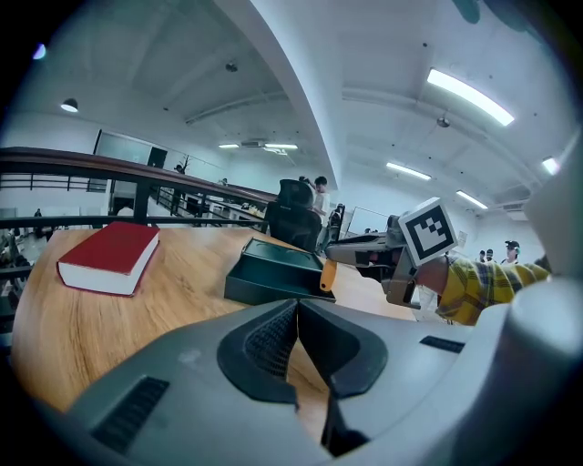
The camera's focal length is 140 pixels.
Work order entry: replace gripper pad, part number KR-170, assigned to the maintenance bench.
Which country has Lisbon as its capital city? Lisbon is the capital city of Portugal.
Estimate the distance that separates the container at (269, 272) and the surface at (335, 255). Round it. 0.2 m
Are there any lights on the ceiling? Yes, there are lights on the ceiling.
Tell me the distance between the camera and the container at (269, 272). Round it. 0.4 m
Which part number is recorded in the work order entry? KR-170
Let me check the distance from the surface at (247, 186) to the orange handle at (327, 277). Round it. 5.6 m
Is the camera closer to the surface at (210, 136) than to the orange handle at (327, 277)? no
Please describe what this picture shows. A wide-angle view over a gripper shows a wooden table holding a red book and a dark green box, with a second gripper device and several people in a large white room.
